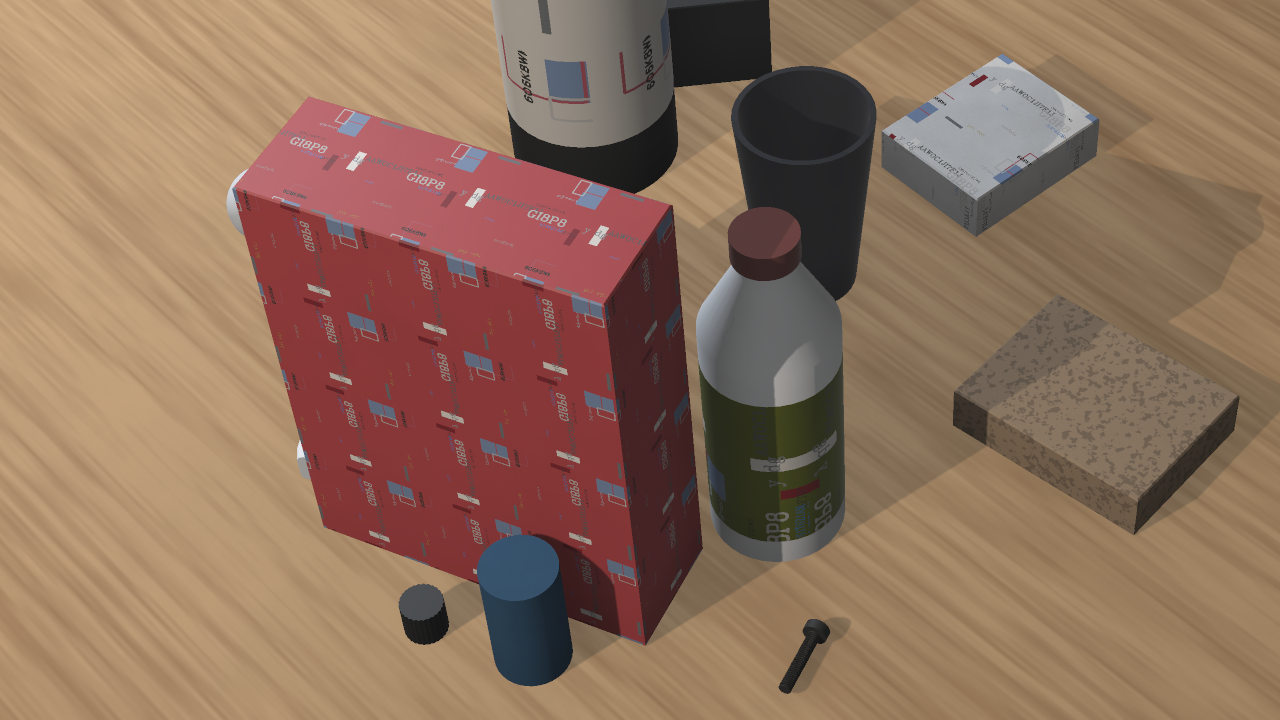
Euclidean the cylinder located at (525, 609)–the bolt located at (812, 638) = 0.13 meters.
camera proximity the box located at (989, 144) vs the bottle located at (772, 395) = The bottle.
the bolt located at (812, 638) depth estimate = 1.09 meters.
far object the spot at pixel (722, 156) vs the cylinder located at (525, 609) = The spot at pixel (722, 156).
